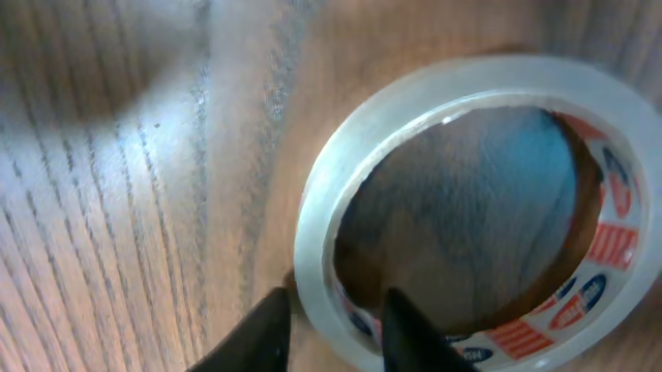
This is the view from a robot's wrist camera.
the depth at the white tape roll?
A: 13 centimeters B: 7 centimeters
B
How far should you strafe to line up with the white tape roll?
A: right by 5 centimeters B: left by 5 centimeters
A
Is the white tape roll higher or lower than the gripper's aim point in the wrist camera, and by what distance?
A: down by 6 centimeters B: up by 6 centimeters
B
